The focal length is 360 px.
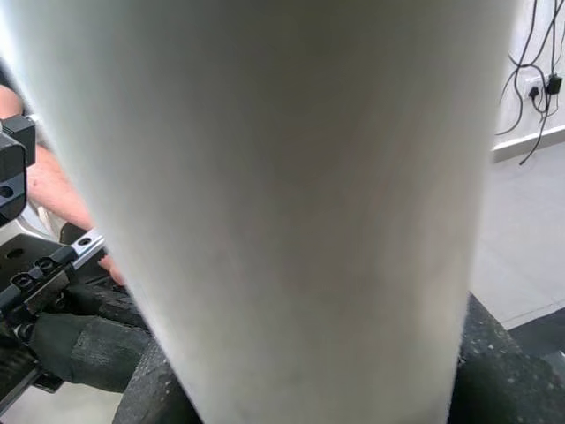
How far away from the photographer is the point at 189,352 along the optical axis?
0.06 metres

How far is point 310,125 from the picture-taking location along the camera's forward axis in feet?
0.14

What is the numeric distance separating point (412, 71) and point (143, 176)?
3.6 cm

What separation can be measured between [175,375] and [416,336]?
0.145ft

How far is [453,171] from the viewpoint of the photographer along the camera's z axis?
0.159 feet

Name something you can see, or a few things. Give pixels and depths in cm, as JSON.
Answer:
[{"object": "leg", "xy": [282, 195], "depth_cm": 4.5}]

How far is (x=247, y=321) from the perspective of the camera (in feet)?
0.18

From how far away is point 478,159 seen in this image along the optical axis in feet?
0.17

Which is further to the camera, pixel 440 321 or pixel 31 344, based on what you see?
pixel 31 344

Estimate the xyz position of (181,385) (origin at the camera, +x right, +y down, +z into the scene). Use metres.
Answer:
(-0.018, 0.033, 0.066)

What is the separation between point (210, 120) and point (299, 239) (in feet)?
0.06

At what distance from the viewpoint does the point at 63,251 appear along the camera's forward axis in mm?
155

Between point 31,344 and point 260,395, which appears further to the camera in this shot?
point 31,344

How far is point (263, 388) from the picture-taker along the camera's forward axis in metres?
0.06

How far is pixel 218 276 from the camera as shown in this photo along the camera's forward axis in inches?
2.01

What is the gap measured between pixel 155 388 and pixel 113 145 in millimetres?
45

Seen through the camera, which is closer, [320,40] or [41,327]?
[320,40]

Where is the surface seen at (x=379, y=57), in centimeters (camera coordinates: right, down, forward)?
(1.1, -1.7, 4.1)
